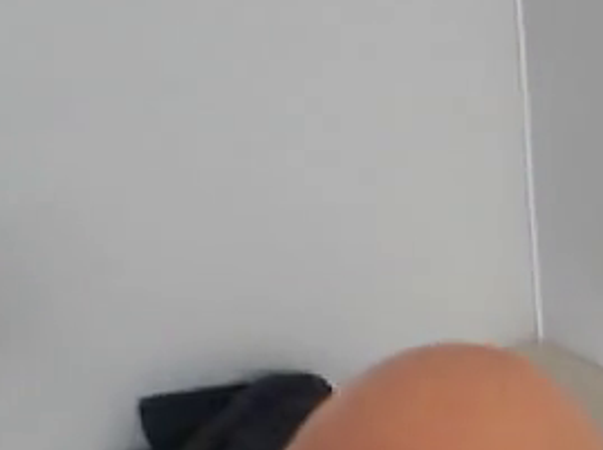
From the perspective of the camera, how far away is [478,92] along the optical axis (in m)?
0.88

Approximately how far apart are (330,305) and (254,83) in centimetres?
18.6

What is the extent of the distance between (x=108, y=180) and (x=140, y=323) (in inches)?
4.20

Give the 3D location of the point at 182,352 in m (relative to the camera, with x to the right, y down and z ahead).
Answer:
(-0.086, 0.094, 0.823)

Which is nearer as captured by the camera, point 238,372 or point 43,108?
point 43,108

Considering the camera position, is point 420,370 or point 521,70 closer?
point 420,370

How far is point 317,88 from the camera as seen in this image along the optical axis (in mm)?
817

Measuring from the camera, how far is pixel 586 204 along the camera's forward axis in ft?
2.81

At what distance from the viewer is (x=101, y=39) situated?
74.4cm

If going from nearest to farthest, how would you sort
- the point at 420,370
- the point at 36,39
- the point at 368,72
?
1. the point at 420,370
2. the point at 36,39
3. the point at 368,72

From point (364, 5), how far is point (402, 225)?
175 mm

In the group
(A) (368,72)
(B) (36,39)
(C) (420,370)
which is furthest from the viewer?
(A) (368,72)

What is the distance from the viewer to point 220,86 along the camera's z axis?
786mm

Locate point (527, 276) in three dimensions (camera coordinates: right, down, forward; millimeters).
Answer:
(196, 45, 944)

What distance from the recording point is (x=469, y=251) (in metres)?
0.91

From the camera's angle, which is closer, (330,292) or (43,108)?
(43,108)

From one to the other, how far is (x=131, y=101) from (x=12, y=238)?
118 mm

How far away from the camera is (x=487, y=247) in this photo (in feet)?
3.01

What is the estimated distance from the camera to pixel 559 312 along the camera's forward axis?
36.48 inches

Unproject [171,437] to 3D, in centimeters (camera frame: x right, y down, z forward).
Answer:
(-9.2, 15.2, 80.3)

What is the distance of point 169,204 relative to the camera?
2.592ft

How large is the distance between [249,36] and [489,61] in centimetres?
20.5

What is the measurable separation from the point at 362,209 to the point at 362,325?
0.10 metres
